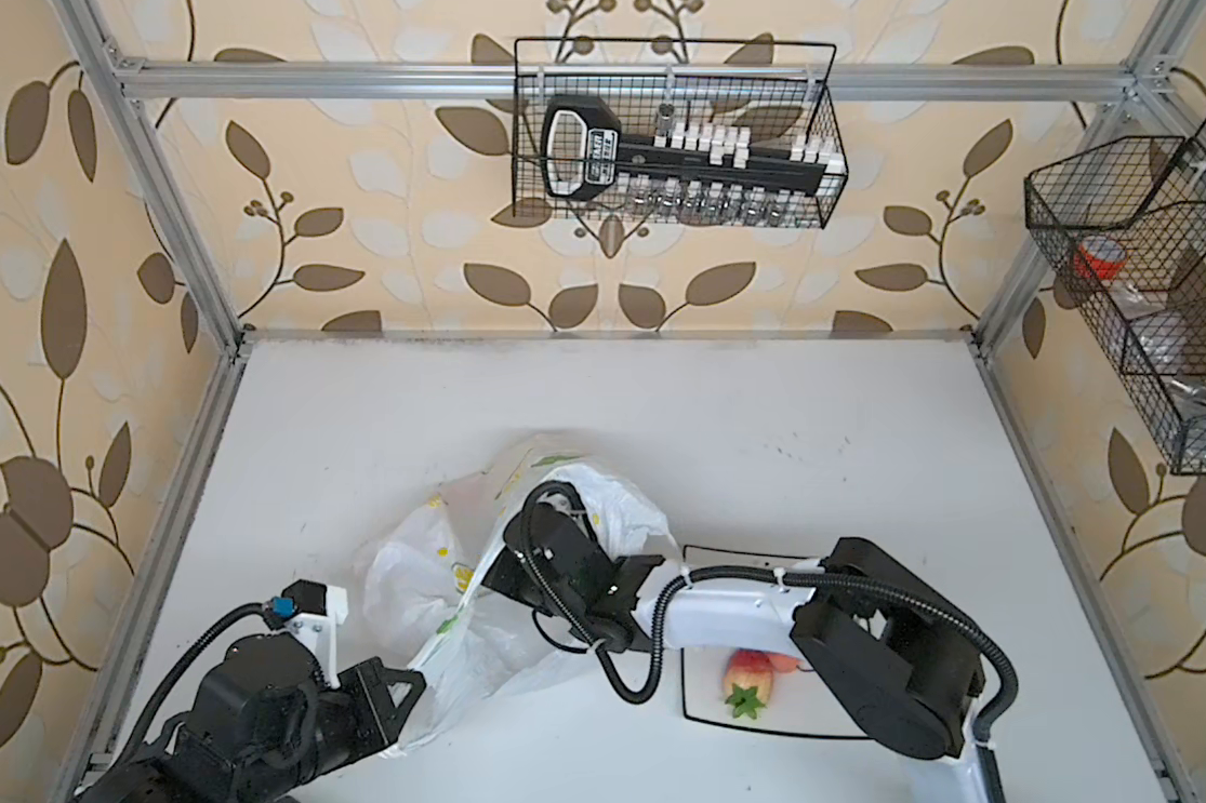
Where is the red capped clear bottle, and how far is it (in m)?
(1103, 256), 0.892 m
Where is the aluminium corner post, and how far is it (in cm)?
(1019, 288), 117.2 cm
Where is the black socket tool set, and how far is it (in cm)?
(585, 156), 86.3 cm
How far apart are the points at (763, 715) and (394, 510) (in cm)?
45.4
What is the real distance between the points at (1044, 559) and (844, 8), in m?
0.70
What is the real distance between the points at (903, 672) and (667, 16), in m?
0.73
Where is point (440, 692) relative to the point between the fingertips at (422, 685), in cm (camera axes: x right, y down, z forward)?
1.0, 2.0, 4.3
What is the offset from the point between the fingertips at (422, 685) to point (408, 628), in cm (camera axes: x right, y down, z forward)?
-3.0, -2.6, 9.3
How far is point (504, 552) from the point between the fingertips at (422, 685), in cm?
13.7
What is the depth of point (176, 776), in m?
0.52
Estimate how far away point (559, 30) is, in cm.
90.6
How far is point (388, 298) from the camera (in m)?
1.22
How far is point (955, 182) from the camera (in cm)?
106.1
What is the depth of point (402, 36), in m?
0.92
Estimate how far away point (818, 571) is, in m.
0.56
